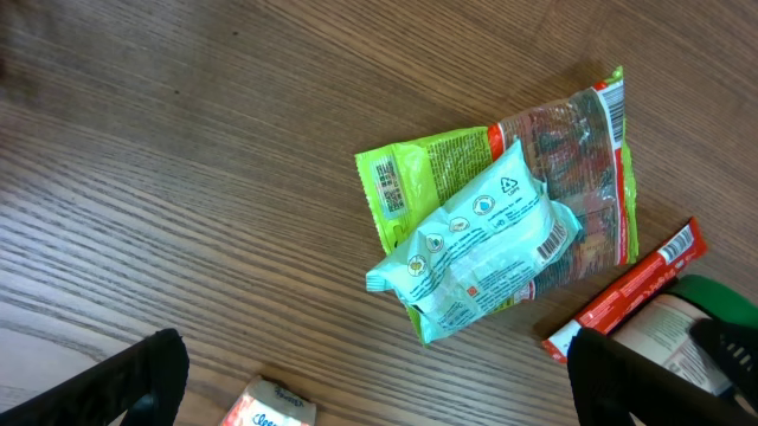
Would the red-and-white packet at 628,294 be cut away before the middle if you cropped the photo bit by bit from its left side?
no

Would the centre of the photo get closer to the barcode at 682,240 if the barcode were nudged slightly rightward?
no

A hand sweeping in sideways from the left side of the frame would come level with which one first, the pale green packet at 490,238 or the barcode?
the pale green packet

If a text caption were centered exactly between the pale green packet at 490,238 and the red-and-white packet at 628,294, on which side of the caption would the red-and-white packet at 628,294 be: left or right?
right

